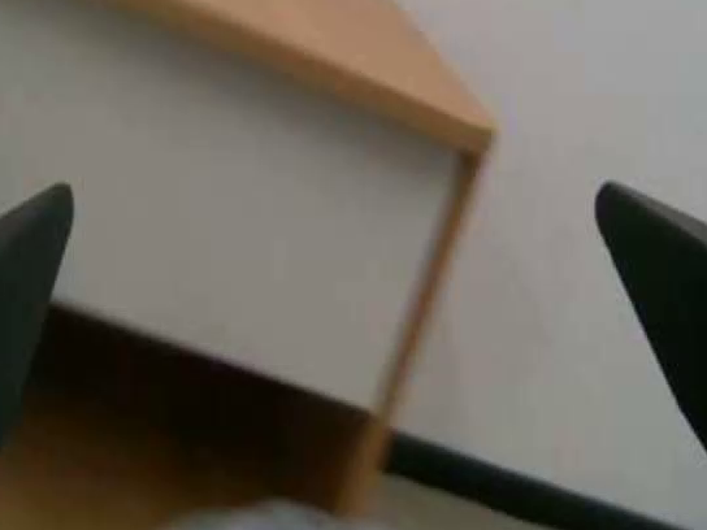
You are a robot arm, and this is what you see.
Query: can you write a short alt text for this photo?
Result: a blurry, tilted view of wood-edged furniture against a pale wall.
Query: For my depth test, please say which of the table @ <170, 148> and point <181, 460> is the farther object.
Result: point <181, 460>
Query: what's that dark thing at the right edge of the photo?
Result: a gripper finger
Query: What's the z-distance of point <688, 60> from the camera?
Result: 29 inches
Query: Camera-to-point <554, 320> range?
Result: 33 inches
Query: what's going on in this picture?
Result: two dark gripper fingers frame a blurry piece of furniture with a light wood top and a white front panel, standing by a pale wall.
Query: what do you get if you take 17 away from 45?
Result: 45 minus 17 is 28.
Query: Could you work out the distance between point <554, 320> and the table @ <170, 148>?
Result: 24 inches
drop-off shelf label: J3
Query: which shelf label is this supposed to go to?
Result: it should go to shelf J3.
